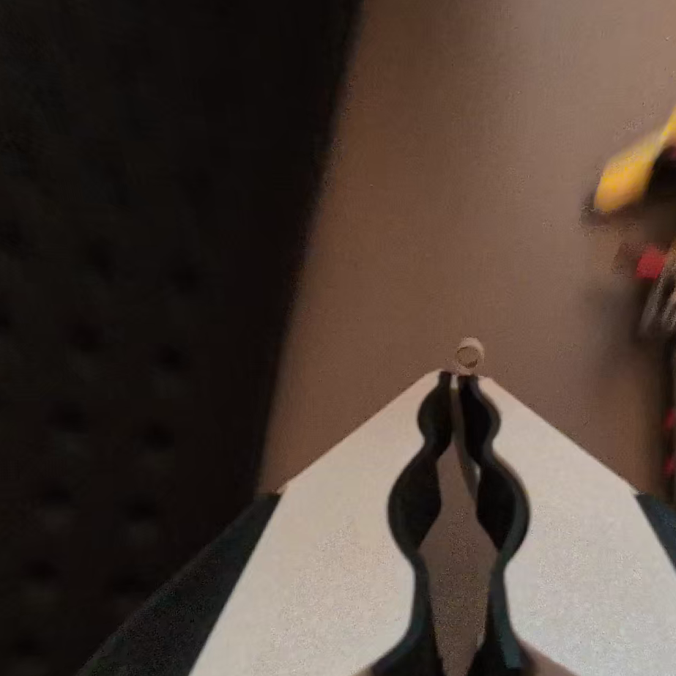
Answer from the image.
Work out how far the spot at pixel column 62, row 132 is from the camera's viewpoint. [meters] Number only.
0.20
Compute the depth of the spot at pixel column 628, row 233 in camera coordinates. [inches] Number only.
8
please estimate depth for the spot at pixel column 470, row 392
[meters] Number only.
0.12
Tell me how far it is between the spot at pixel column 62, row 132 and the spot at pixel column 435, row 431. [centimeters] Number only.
15
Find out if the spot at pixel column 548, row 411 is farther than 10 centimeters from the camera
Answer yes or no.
Yes.
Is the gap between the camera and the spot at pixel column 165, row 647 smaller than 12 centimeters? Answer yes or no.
Yes.
